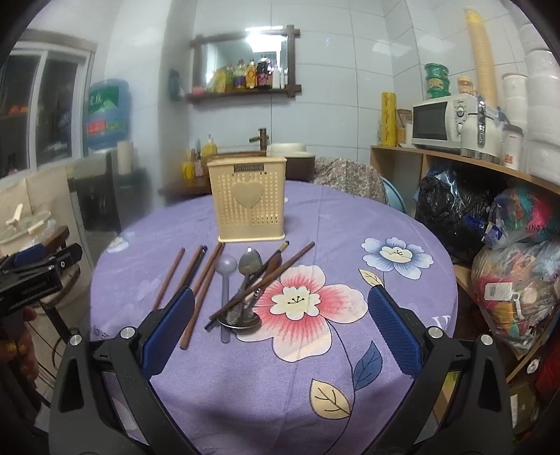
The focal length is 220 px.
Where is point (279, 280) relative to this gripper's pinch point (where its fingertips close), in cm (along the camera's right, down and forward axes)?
(-0.2, 4.1, 17.3)

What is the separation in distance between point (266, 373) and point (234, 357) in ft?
0.118

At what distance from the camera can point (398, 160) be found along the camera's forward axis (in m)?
1.295

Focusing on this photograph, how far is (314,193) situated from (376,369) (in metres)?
0.619

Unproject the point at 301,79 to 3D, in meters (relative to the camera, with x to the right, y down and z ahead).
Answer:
(0.138, -0.983, 1.205)

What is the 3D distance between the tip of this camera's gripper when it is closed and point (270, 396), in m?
0.108

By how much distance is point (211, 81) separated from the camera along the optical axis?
3.718ft

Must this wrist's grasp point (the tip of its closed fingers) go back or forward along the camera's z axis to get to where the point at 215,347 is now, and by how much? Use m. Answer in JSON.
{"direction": "forward", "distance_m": 0.061}

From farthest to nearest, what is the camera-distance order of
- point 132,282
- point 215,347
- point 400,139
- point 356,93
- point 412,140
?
point 356,93
point 400,139
point 412,140
point 132,282
point 215,347

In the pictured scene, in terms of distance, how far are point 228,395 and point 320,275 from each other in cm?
21.4

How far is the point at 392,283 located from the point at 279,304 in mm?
168

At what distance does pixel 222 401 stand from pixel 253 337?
82mm

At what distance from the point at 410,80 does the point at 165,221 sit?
1522 millimetres

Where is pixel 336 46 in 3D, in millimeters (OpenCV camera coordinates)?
(395, -1266, 1088)

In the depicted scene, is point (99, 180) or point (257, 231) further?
point (99, 180)

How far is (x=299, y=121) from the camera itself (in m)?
1.316

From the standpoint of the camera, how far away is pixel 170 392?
131 mm

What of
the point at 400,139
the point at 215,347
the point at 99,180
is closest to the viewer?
the point at 215,347

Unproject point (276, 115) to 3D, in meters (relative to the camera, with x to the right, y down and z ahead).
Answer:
(-0.028, -0.735, 1.303)

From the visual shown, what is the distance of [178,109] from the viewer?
1.139m

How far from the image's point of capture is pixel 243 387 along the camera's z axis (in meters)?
0.148

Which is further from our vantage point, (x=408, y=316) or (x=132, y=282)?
(x=132, y=282)

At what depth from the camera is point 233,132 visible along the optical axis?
1.345 m

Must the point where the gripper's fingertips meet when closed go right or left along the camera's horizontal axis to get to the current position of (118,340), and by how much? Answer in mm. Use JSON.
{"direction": "left", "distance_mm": 61}

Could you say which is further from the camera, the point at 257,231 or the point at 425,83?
the point at 425,83

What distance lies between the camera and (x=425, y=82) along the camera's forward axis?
2.670 feet

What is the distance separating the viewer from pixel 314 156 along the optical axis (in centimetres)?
97.1
